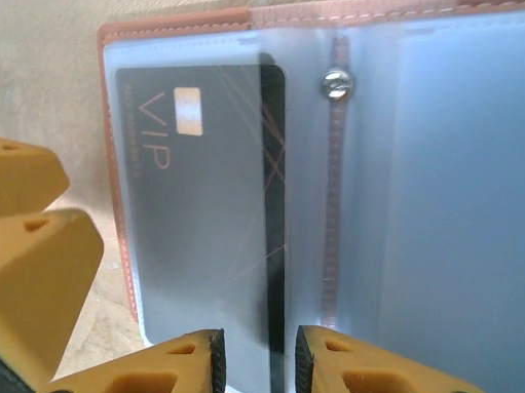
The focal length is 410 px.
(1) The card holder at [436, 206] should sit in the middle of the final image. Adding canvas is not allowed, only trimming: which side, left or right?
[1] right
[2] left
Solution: 2
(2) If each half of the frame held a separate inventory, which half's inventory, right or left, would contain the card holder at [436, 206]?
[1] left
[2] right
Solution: 2
